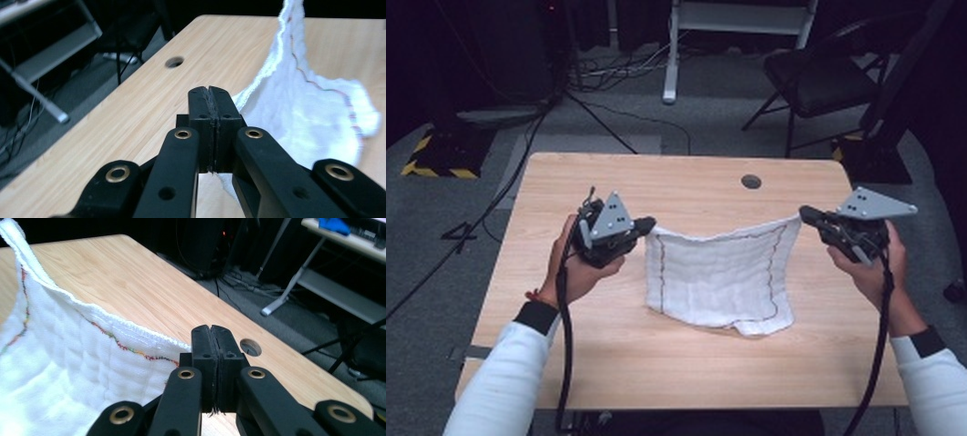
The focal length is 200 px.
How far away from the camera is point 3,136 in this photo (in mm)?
1607

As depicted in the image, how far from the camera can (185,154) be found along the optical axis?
6.6 cm

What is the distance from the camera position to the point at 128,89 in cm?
46.7

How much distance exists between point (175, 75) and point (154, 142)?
18.6cm

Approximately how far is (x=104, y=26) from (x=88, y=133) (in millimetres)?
1857

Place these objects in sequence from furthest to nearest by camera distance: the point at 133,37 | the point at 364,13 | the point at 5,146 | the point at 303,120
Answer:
1. the point at 5,146
2. the point at 133,37
3. the point at 364,13
4. the point at 303,120

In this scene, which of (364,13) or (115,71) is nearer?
(364,13)

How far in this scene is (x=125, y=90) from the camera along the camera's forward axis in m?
0.468

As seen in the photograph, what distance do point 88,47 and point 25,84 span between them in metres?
0.754

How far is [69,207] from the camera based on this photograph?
294 millimetres

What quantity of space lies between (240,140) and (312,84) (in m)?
0.304

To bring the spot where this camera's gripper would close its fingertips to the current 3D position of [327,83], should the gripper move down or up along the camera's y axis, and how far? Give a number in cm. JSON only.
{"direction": "up", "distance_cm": 4.5}

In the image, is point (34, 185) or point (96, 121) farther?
point (96, 121)

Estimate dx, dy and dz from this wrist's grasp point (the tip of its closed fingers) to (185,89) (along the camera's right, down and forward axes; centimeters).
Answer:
(-2.4, -4.3, 30.5)

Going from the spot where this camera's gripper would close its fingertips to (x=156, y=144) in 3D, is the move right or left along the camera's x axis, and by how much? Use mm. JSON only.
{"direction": "left", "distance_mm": 73}

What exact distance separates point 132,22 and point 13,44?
1018 mm

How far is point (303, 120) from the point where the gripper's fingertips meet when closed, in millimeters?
228

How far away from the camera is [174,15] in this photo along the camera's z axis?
1356mm

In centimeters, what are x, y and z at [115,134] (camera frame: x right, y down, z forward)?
(-14.8, 4.9, 37.5)

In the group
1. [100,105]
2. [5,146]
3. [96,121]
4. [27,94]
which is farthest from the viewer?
[27,94]

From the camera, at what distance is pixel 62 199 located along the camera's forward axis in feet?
1.005

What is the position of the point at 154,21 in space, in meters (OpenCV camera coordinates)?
(-0.266, -0.617, 1.380)

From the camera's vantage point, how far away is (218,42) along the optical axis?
51.2 cm

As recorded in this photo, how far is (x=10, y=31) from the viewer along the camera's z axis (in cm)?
153.3

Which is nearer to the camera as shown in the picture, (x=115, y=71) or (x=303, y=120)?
(x=303, y=120)

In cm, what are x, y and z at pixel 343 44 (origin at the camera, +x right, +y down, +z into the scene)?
(30.5, -13.3, 39.9)

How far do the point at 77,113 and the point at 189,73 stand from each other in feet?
4.820
